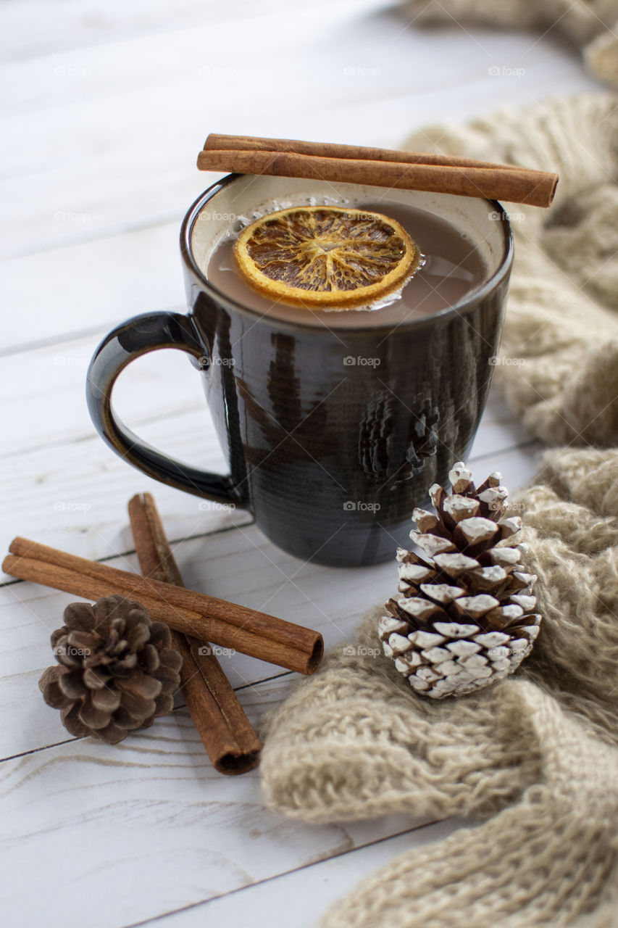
(1) What's the z-distance of the cinnamon stick seen at (393, 174) from the camera? No need to be exact.
Solution: 37 cm
(2) depth of the white-tipped pine cone seen at (460, 593)
No need to be exact.
Solution: 33 cm
(3) What's the range from the camera to the dark brown ceramic mug? No need to be exact.
Solution: 34 cm
(4) Estimate the distance from the camera to the dried orange slice. No need to be exact.
Solution: 36 cm
(5) Which is at a greater distance from the camera, the point at (206, 528) or the point at (241, 776)?
Solution: the point at (206, 528)
(6) Depth reading at the point at (493, 468)? No need to be exact.
Solution: 43 cm
